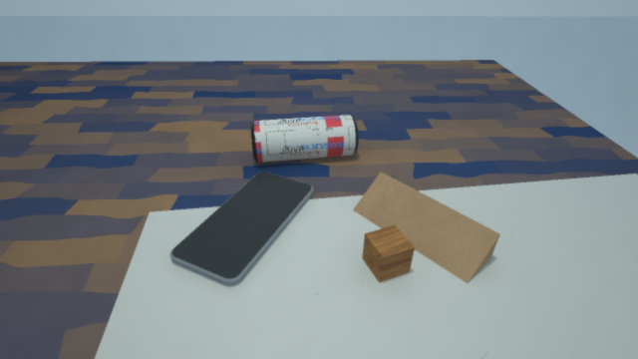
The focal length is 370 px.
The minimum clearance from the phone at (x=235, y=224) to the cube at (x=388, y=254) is 8.4 cm.
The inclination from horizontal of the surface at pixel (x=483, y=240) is 36 degrees.
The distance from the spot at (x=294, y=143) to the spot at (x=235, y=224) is 13.6 cm.
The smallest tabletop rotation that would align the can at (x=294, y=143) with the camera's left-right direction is 9 degrees.
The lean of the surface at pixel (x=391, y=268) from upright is 0 degrees.
